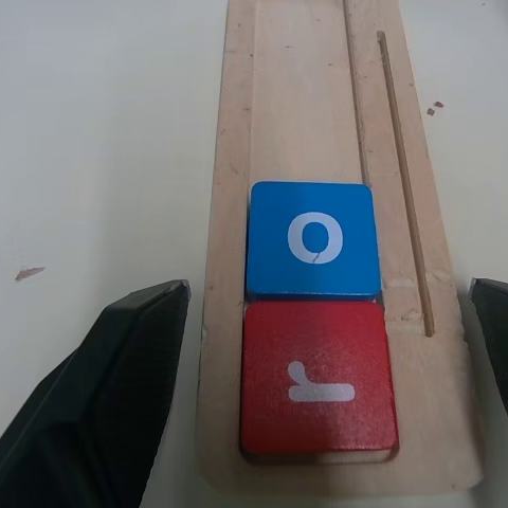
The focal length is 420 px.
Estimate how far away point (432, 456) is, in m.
0.087
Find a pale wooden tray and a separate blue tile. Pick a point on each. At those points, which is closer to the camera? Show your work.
Pale wooden tray: pixel (298, 121), depth ~ 12.7 cm
Separate blue tile: pixel (312, 238), depth ~ 10.1 cm
Comparison: 10.1 < 12.7
Closer to the camera: separate blue tile
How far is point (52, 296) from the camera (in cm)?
10.4
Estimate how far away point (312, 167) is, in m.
0.120
